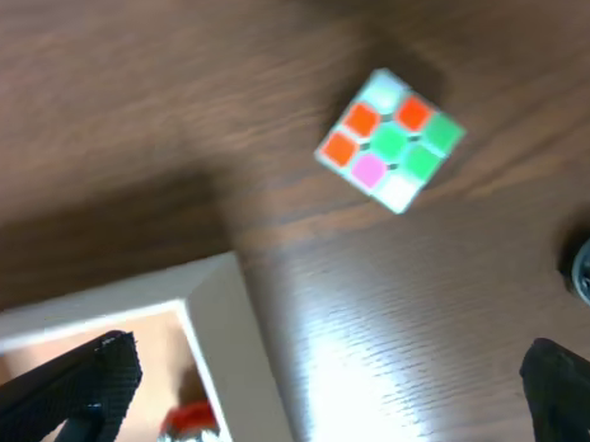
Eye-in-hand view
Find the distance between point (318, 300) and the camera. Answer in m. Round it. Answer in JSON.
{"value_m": 0.28}
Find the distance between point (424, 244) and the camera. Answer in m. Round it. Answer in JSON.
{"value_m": 0.27}
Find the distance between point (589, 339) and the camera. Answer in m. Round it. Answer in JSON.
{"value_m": 0.27}
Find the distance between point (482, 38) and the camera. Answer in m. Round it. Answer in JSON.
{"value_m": 0.25}
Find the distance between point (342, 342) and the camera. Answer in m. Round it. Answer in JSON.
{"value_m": 0.29}
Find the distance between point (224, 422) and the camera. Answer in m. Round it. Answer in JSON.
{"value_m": 0.19}
